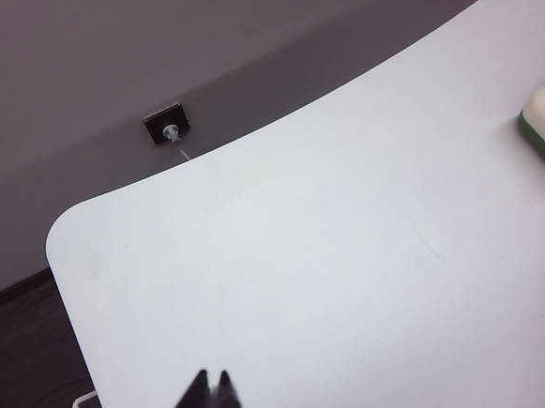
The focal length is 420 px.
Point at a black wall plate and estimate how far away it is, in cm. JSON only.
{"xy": [173, 115], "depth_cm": 89.5}
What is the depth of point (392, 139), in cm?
47.8
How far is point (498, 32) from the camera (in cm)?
53.1
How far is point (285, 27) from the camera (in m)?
0.854
